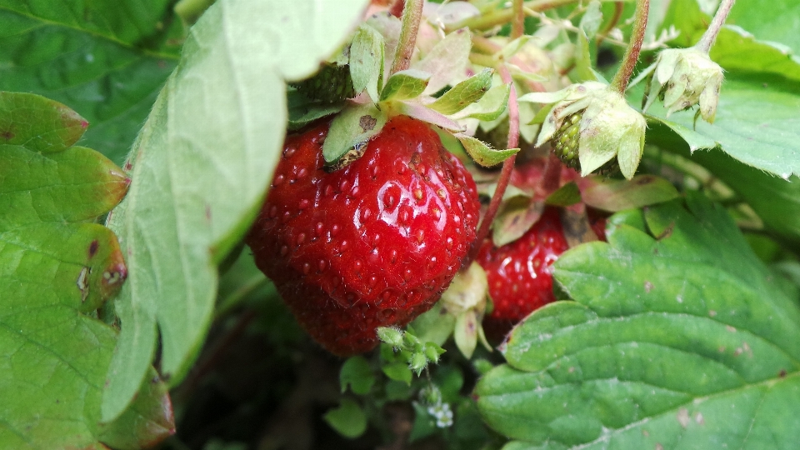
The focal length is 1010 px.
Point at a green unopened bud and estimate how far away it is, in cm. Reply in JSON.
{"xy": [592, 128], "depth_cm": 13.9}
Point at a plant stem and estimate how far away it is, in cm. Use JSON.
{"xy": [502, 172], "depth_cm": 15.0}
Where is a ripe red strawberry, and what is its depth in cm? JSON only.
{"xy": [364, 232], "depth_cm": 13.6}
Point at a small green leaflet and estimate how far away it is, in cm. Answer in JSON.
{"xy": [367, 62], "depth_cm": 13.0}
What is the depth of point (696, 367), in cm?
15.4
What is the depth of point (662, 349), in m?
0.153
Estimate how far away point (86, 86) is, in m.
0.178
